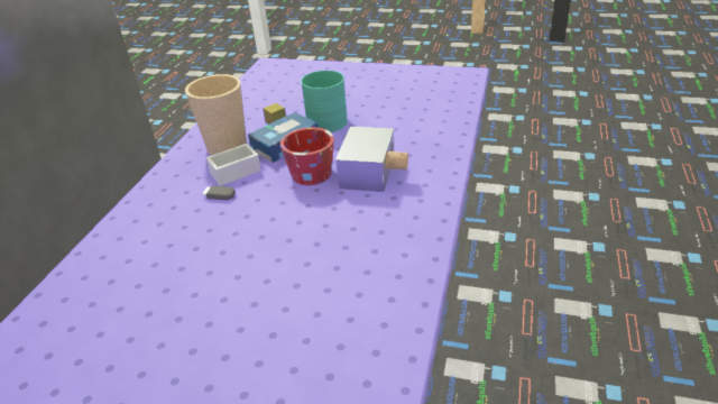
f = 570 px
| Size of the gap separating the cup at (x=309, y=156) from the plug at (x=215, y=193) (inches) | 3.4 |
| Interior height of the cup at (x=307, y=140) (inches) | 2.3 |
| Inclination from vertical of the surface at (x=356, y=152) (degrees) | 90 |
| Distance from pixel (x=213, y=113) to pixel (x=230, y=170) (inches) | 3.8 |
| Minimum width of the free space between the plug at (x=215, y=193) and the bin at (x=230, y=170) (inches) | 0.5 |
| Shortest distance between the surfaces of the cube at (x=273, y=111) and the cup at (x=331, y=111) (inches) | 1.5 |
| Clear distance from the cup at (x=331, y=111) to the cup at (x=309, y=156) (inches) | 3.5 |
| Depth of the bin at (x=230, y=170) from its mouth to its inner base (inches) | 1.0 |
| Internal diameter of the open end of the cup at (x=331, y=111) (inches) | 2.8 |
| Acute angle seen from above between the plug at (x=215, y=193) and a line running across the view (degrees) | 13 |
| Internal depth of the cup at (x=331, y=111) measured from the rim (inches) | 3.2 |
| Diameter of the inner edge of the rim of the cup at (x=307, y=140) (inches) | 2.8 |
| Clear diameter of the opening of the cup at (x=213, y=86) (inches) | 3.1 |
